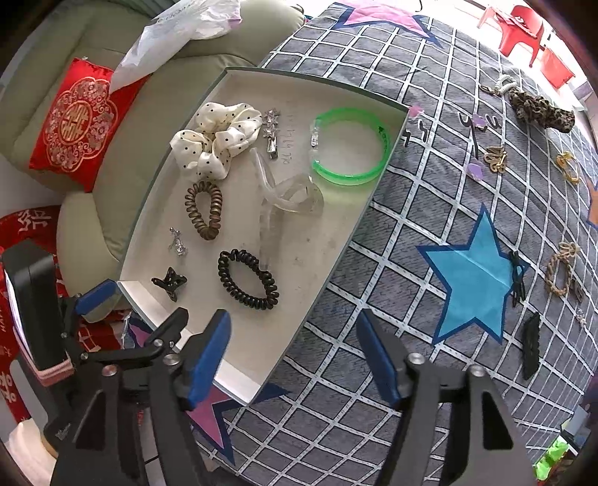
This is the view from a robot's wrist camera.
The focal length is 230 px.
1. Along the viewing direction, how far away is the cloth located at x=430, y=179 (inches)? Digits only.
6.8
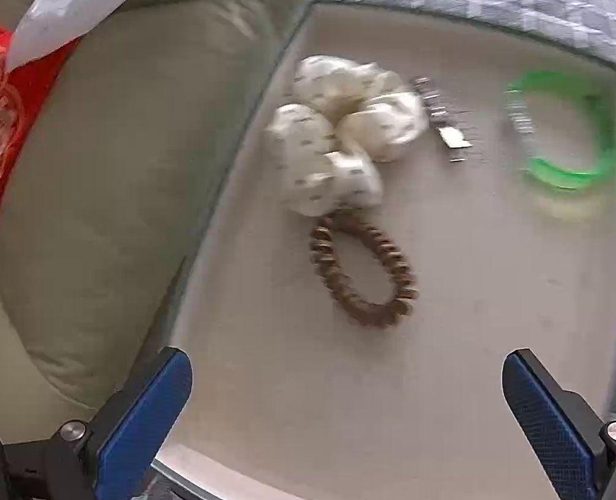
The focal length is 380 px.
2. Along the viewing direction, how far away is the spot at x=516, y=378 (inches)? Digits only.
3.6
